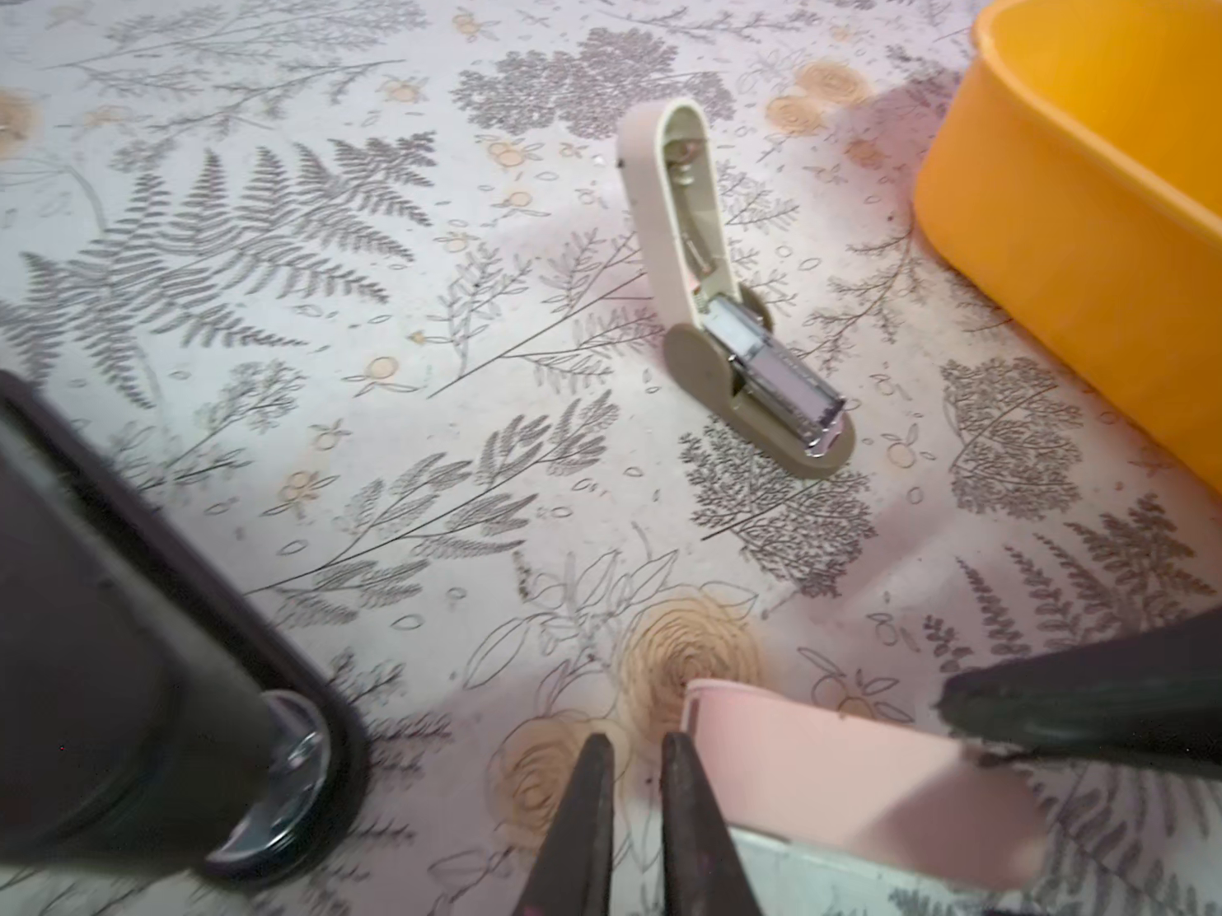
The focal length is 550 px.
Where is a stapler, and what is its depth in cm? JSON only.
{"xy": [727, 357], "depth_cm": 16.8}
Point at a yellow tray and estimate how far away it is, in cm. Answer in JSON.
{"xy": [1111, 118], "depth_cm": 27.1}
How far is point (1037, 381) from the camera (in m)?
0.208
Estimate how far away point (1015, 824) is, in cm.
10.0
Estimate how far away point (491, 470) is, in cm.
16.4
